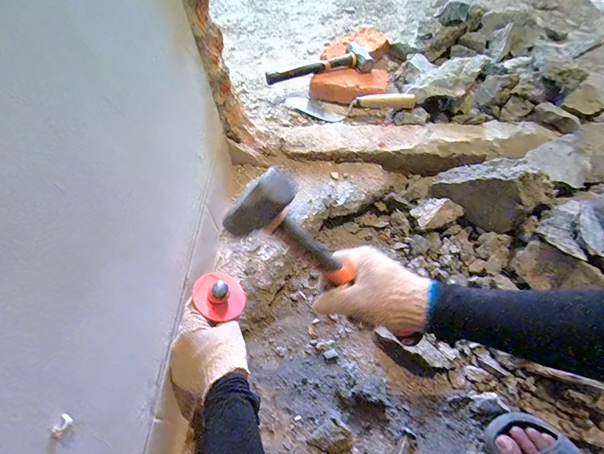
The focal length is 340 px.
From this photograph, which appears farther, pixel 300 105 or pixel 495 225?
pixel 300 105

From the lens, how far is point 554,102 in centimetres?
77.5

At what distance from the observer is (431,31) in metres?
0.908

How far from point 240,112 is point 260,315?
1.439 ft

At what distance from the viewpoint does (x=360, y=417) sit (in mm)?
554

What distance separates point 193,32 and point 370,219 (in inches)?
19.67

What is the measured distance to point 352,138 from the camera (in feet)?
2.623

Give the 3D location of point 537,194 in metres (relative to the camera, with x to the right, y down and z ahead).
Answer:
(0.433, -0.059, 0.616)

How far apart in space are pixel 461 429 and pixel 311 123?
0.714m

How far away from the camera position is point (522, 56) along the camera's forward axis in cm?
86.4

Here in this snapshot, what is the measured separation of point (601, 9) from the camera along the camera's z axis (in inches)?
45.37

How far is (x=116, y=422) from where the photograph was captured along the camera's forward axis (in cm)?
34.1

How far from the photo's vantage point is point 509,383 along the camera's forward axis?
55.0 centimetres

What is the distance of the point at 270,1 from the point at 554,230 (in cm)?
122.1

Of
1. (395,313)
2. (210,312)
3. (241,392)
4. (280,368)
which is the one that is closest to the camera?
(395,313)

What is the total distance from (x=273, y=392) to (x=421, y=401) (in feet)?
0.835

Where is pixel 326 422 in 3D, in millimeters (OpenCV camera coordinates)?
(39, 316, 542)

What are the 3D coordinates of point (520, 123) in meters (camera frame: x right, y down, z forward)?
(0.519, -0.245, 0.794)

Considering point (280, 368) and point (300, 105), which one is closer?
point (280, 368)

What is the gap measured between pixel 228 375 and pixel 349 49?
0.877 m

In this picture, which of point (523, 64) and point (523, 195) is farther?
point (523, 64)

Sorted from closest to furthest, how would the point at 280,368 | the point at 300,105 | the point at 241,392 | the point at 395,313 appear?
the point at 395,313
the point at 241,392
the point at 280,368
the point at 300,105

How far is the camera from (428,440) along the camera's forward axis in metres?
0.538
